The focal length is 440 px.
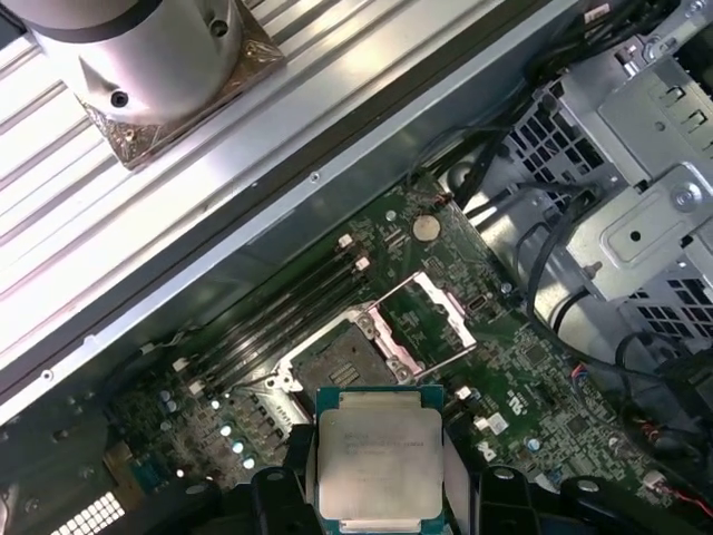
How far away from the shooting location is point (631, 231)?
9.72 inches

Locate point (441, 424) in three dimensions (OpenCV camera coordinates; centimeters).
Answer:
(3.1, 5.3, 15.4)

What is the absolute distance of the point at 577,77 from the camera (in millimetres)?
255

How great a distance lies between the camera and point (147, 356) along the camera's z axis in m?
0.302

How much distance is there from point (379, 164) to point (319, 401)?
145mm

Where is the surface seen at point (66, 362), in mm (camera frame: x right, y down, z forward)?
(-119, 38, 182)

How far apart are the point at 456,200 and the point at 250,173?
16.8cm

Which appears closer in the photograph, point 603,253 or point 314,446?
point 314,446

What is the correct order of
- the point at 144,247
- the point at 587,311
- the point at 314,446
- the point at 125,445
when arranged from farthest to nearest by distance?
the point at 144,247
the point at 587,311
the point at 125,445
the point at 314,446

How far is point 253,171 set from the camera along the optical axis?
0.364 metres

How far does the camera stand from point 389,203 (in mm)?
334

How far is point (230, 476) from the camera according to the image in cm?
32.1

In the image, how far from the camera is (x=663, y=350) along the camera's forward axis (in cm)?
33.3

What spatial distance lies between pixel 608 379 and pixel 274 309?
25.7 cm

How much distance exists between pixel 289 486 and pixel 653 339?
1.108ft

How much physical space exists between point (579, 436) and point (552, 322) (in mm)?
84

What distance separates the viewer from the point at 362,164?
19.4cm

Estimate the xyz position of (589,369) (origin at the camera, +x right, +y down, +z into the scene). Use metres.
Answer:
(0.178, 0.073, 0.331)

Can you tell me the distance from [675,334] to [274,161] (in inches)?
12.83

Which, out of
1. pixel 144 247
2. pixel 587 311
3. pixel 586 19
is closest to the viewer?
pixel 586 19

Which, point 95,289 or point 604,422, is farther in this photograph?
point 95,289

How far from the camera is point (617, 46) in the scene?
25.2 cm

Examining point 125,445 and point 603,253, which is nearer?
point 603,253
